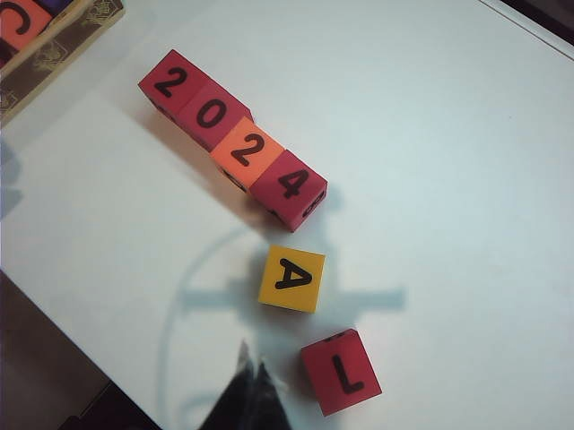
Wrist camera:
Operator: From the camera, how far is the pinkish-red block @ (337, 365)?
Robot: 33.1 centimetres
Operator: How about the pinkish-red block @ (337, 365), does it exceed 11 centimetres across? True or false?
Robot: false
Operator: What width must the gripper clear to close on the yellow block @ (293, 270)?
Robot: 4.8 centimetres
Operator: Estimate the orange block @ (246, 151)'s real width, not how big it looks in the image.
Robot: 5.0 centimetres
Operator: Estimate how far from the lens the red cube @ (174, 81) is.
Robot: 39.3 centimetres
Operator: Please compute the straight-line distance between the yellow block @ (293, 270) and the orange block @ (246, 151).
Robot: 11.7 centimetres
